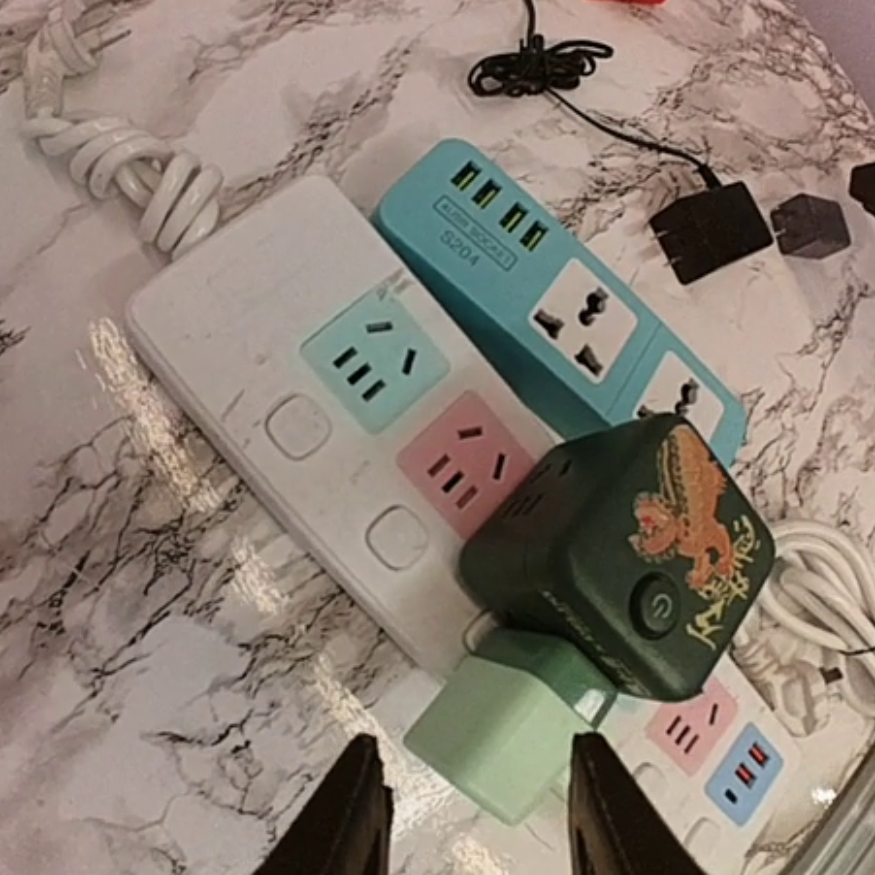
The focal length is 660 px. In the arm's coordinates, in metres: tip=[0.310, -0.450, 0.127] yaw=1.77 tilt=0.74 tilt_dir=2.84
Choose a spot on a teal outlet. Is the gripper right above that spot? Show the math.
Teal outlet: at (371, 356)
Spot straight below the gripper: (335, 658)
Gap right in the picture ≈ 0.004 m
Gap up in the picture ≈ 0.091 m
Picture right, in the arm's axes = (cos(yaw), sin(yaw)) = (cos(1.77), sin(1.77)) = (-0.198, 0.980)
Picture up, in the arm's axes = (-sin(yaw), cos(yaw)) = (-0.980, -0.198)
Move = gap right × picture right + gap up × picture up = 0.004 × (-0.198, 0.980) + 0.091 × (-0.980, -0.198) = (-0.090, -0.014) m
New position = tip + move = (0.310, -0.450) + (-0.090, -0.014) = (0.220, -0.464) m
Distance to move = √((-0.090)² + (-0.014)²) = 0.091 m
Lined up (within 0.02 m)? 0.091 ≥ 0.02, so no
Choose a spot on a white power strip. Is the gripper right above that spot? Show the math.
White power strip: at (332, 381)
Spot straight below the gripper: (335, 658)
Gap right in the picture ≈ -0.007 m
Gap up in the picture ≈ 0.082 m
Picture right, in the arm's axes = (cos(yaw), sin(yaw)) = (cos(1.77), sin(1.77)) = (-0.198, 0.980)
Picture up, in the arm's axes = (-sin(yaw), cos(yaw)) = (-0.980, -0.198)
Move = gap right × picture right + gap up × picture up = -0.007 × (-0.198, 0.980) + 0.082 × (-0.980, -0.198) = (-0.079, -0.023) m
New position = tip + move = (0.310, -0.450) + (-0.079, -0.023) = (0.231, -0.473) m
Distance to move = √((-0.079)² + (-0.023)²) = 0.082 m
Lined up (within 0.02 m)? 0.082 ≥ 0.02, so no
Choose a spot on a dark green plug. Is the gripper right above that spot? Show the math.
Dark green plug: at (629, 550)
Spot straight below the gripper: (335, 658)
Gap right in the picture ≈ 0.049 m
Gap up in the picture ≈ 0.033 m
Picture right, in the arm's axes = (cos(yaw), sin(yaw)) = (cos(1.77), sin(1.77)) = (-0.198, 0.980)
Picture up, in the arm's axes = (-sin(yaw), cos(yaw)) = (-0.980, -0.198)
Move = gap right × picture right + gap up × picture up = 0.049 × (-0.198, 0.980) + 0.033 × (-0.980, -0.198) = (-0.042, 0.041) m
New position = tip + move = (0.310, -0.450) + (-0.042, 0.041) = (0.268, -0.409) m
Distance to move = √((-0.042)² + 0.041²) = 0.059 m
Lined up (within 0.02 m)? 0.059 ≥ 0.02, so no
